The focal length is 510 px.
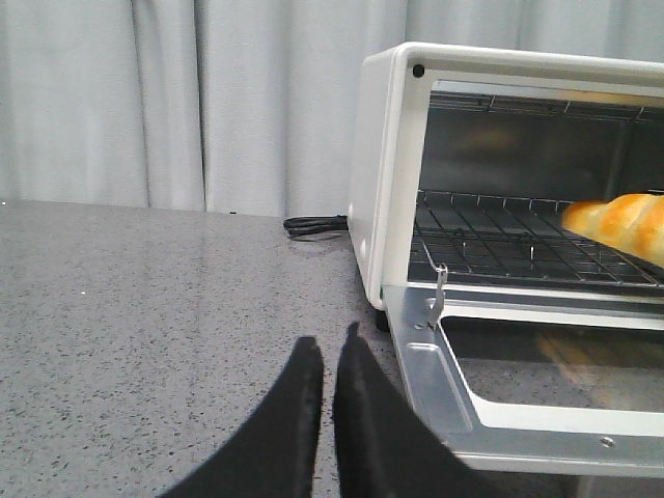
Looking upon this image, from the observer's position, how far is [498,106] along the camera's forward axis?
1.295ft

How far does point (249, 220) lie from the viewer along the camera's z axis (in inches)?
25.75

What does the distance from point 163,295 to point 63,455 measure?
0.187 meters

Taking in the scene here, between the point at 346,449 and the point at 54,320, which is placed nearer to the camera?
the point at 346,449

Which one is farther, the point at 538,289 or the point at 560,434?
the point at 538,289

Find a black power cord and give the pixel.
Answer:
[316,224]

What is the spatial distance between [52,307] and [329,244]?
28.7cm

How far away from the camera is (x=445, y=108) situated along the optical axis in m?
0.451

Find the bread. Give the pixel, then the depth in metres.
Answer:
[623, 220], 0.348 metres

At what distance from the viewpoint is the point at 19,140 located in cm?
66.2

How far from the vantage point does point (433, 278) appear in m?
0.370

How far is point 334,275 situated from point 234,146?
0.837 feet

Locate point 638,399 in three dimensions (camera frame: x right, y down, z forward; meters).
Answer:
(0.191, 0.107, 0.323)

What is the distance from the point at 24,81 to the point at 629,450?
71.6 cm

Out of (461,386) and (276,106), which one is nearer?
(461,386)

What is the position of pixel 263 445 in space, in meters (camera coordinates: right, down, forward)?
(-0.010, 0.030, 0.071)

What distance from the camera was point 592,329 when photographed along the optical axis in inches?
13.60

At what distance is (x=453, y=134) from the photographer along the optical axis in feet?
1.705

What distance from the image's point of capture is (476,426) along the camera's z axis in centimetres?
23.2
